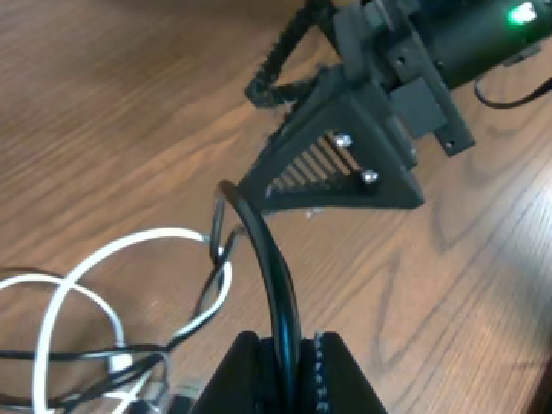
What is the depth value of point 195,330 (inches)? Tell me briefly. Approximately 15.2 inches.
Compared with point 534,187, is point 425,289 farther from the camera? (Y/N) N
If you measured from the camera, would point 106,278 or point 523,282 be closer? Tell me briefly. That would be point 106,278.
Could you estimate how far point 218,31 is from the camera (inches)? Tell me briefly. About 18.9 inches from the camera.
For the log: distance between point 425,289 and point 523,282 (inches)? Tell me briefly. It's about 5.0 inches.
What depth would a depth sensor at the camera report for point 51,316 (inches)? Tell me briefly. It's roughly 13.8 inches from the lens.
